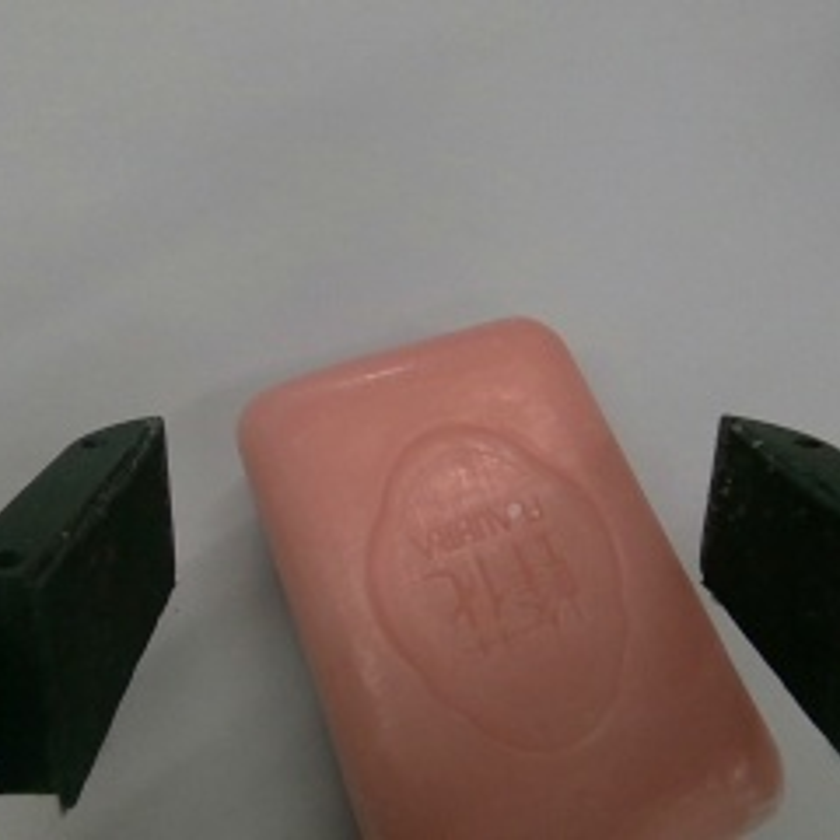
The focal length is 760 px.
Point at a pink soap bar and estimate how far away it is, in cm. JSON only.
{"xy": [540, 708], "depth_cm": 9.1}
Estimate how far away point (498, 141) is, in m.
0.165
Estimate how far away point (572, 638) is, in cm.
9.5
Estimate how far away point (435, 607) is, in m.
0.096
